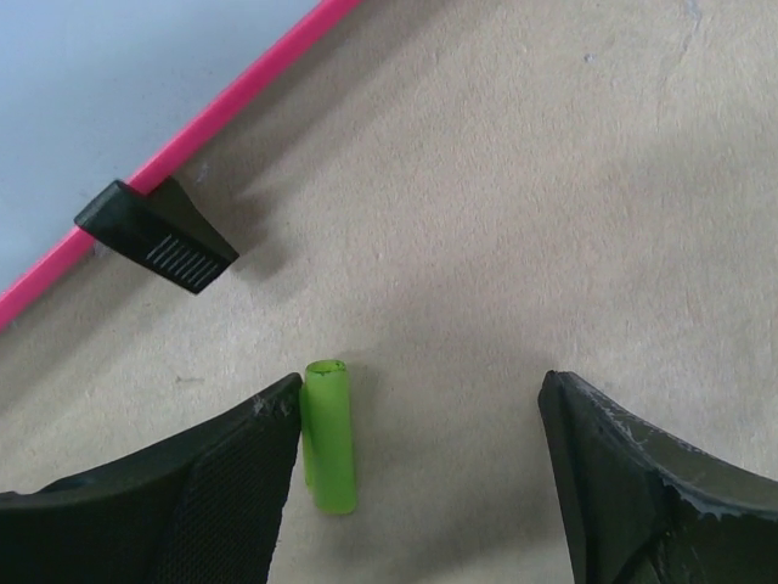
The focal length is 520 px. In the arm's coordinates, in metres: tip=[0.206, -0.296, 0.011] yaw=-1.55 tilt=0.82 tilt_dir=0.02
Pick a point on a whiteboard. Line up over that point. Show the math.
Whiteboard: pixel (79, 79)
Spot straight below the gripper: (434, 382)
Offset right in the picture ≈ -0.069 m
Offset up in the picture ≈ 0.068 m
Picture right, in the arm's axes = (cos(yaw), sin(yaw)) = (cos(-1.55), sin(-1.55)) = (0.021, -1.000)
Picture up, in the arm's axes = (-sin(yaw), cos(yaw)) = (1.000, 0.021)
Move = offset right · picture right + offset up · picture up = -0.069 · (0.021, -1.000) + 0.068 · (1.000, 0.021) = (0.067, 0.070) m
Goal = tip + move = (0.206, -0.296) + (0.067, 0.070) = (0.273, -0.226) m
Distance to move = √(0.067² + 0.070²) = 0.097 m
Lined up before the move (within 0.02 m)? 0.097 ≥ 0.02, so no
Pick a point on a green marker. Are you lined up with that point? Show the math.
Green marker: pixel (326, 383)
Spot straight below the gripper: (434, 382)
Offset right in the picture ≈ -0.028 m
Offset up in the picture ≈ 0.002 m
Picture right, in the arm's axes = (cos(yaw), sin(yaw)) = (cos(-1.55), sin(-1.55)) = (0.021, -1.000)
Picture up, in the arm's axes = (-sin(yaw), cos(yaw)) = (1.000, 0.021)
Move = offset right · picture right + offset up · picture up = -0.028 · (0.021, -1.000) + 0.002 · (1.000, 0.021) = (0.001, 0.028) m
Goal = tip + move = (0.206, -0.296) + (0.001, 0.028) = (0.207, -0.268) m
Distance to move = √(0.001² + 0.028²) = 0.028 m
Lined up (within 0.02 m)? 0.028 ≥ 0.02, so no
